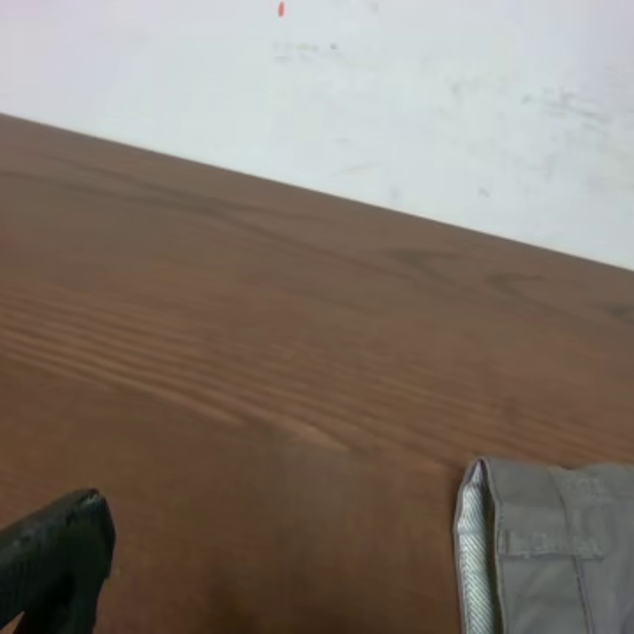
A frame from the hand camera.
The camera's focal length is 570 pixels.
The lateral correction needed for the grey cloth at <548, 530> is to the right.
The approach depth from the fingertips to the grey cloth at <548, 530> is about 14.3 centimeters.
